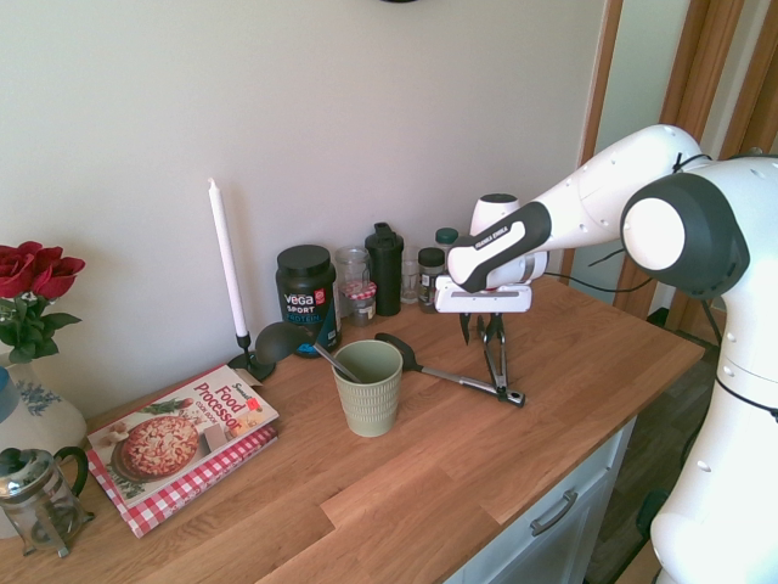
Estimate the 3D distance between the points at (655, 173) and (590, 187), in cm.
8.1
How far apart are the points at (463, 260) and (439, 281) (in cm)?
19.3
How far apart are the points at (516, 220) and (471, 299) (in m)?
0.336
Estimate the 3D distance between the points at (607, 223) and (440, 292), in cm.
43.6
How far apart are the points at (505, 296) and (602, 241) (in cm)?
36.9
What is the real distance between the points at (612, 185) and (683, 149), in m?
0.076
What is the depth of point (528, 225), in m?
0.656
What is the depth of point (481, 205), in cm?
87.5
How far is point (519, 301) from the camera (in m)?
0.995
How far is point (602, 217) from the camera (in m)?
0.581
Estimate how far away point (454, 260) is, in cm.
81.3
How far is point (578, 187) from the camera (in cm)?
60.4
